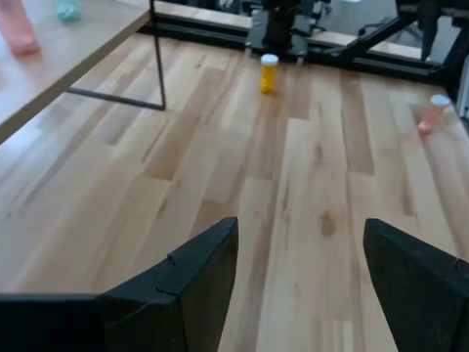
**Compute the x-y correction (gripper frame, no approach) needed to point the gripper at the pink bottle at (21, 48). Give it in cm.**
You'd move 23.6 cm to the left and 6.9 cm up.

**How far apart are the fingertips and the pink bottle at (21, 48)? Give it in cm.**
I estimate 31.6 cm.

